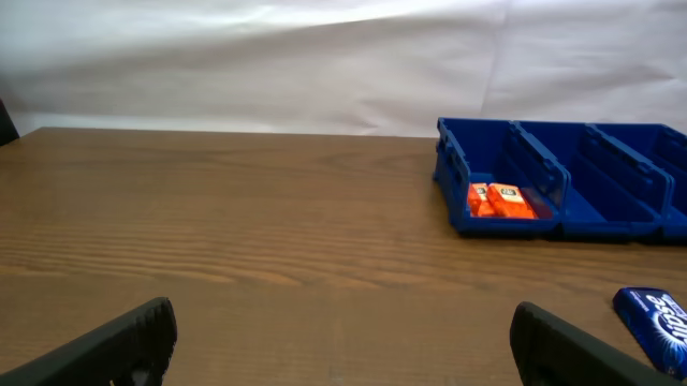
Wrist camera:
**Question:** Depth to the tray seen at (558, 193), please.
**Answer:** About 0.347 meters

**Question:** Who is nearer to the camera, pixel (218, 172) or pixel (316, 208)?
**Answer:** Pixel (316, 208)

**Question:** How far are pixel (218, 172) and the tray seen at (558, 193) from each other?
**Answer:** About 0.417 meters

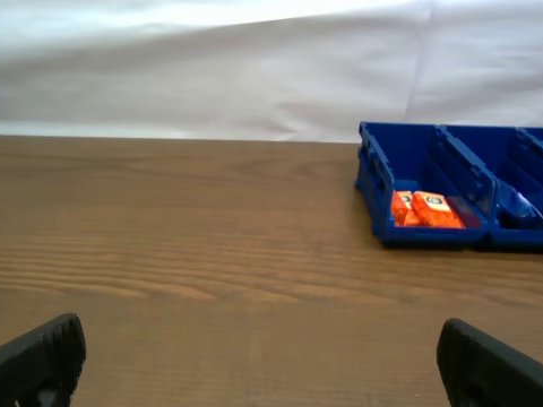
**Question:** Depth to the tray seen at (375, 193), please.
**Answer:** About 0.401 meters

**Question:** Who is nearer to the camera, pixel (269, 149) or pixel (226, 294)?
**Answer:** Pixel (226, 294)

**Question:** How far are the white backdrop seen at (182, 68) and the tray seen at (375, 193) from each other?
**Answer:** About 0.345 meters

